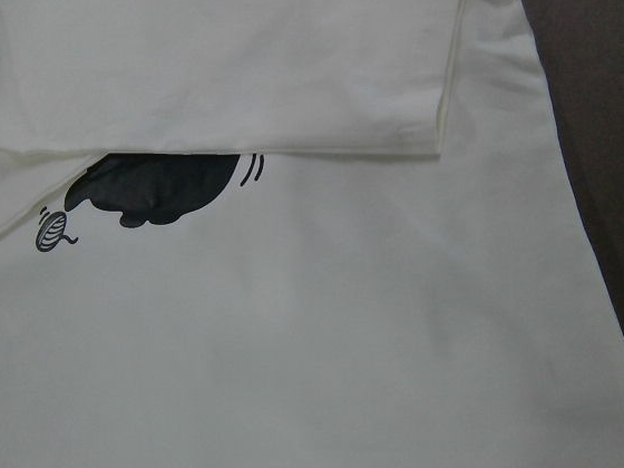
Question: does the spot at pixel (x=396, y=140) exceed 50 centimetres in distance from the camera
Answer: nope

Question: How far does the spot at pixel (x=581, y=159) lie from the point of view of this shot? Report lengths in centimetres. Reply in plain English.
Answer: From the lens, the spot at pixel (x=581, y=159) is about 22.9 centimetres away.

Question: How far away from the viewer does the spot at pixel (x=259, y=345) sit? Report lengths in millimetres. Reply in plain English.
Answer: Relative to the camera, the spot at pixel (x=259, y=345) sits at a depth of 277 millimetres.

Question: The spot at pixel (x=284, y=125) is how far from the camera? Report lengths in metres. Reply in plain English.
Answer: The spot at pixel (x=284, y=125) lies at roughly 0.295 metres from the camera.

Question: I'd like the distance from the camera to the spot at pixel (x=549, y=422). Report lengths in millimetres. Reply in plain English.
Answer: The distance from the camera to the spot at pixel (x=549, y=422) is 214 millimetres.

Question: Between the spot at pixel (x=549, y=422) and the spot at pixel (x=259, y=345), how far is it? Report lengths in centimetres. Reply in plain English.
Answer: A string stretched from the spot at pixel (x=259, y=345) to the spot at pixel (x=549, y=422) would measure 14.2 centimetres.

